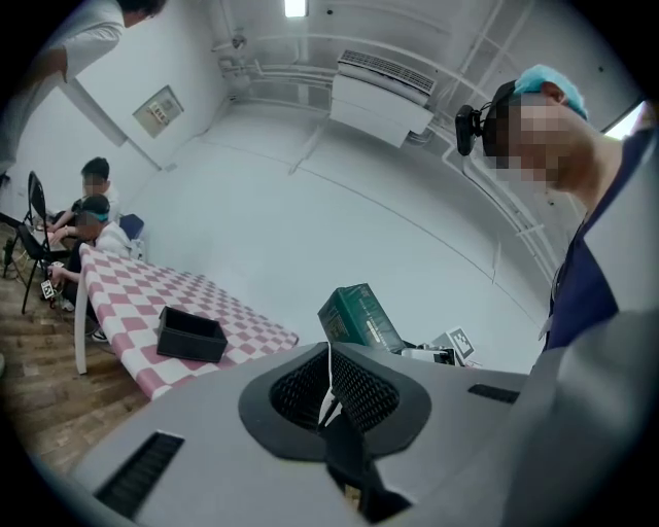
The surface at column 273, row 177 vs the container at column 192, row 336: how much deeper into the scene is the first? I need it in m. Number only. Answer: 1.1
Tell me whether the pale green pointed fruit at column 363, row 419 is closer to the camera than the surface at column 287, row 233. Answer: not in view
